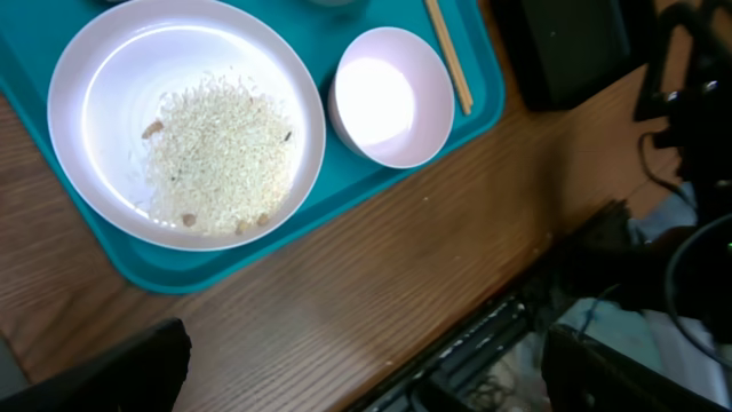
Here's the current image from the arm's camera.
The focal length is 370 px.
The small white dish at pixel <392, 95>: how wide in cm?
Approx. 11.8 cm.
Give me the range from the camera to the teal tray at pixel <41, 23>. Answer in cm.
Approx. 24.3 cm.
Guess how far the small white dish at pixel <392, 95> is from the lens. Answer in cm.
Approx. 36.6 cm.
